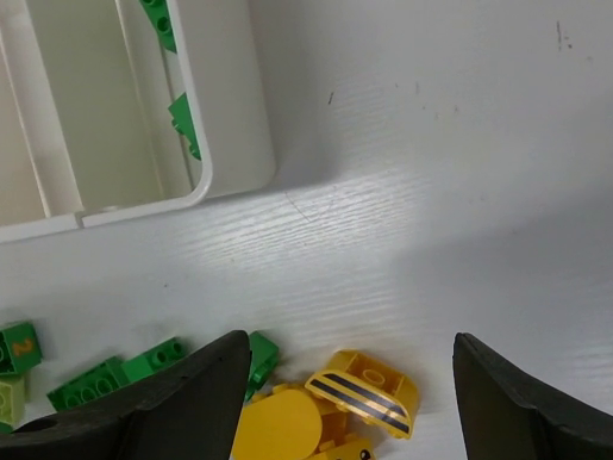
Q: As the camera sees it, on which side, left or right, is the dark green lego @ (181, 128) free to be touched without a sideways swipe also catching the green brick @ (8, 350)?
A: right
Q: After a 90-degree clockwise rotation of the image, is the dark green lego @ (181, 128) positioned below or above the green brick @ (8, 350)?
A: below
